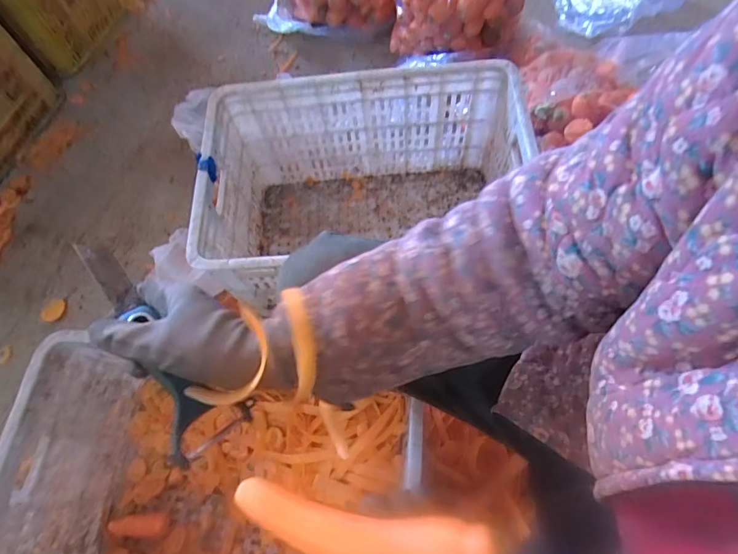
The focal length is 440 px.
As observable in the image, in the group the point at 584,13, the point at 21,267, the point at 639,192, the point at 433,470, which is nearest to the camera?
the point at 639,192

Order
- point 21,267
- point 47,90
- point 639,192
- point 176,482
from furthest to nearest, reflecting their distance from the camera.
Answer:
point 47,90 → point 21,267 → point 176,482 → point 639,192

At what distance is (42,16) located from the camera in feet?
4.239

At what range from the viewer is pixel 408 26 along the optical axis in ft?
3.538

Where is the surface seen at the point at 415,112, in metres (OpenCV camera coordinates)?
(0.091, -0.322, 0.854)

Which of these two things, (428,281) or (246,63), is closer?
(428,281)

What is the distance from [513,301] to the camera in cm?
28.2

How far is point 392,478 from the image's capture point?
2.188 feet

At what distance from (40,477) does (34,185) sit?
34.65 inches

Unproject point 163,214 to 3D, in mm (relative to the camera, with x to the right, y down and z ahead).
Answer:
(-526, -160, 1114)

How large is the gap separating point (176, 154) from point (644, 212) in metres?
1.183

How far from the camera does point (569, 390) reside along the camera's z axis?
1.109ft

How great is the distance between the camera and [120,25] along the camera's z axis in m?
1.550

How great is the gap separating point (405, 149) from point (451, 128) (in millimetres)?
108

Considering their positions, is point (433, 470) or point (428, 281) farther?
point (433, 470)

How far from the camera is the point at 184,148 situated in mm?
1155

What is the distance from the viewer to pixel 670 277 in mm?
185

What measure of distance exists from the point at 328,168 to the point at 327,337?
0.766 meters

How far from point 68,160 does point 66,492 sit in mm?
856

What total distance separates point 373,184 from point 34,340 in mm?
843

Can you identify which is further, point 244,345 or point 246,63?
point 246,63

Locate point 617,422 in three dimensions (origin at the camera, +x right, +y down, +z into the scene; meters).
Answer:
(0.128, 0.075, 0.225)

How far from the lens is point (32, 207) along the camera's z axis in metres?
1.142
